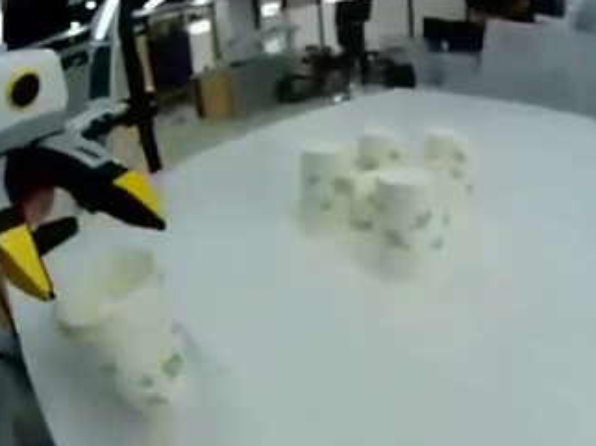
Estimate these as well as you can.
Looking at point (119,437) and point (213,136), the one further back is point (213,136).
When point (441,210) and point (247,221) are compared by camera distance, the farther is point (247,221).
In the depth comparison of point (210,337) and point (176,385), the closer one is point (176,385).
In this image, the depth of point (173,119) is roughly 5614 mm.
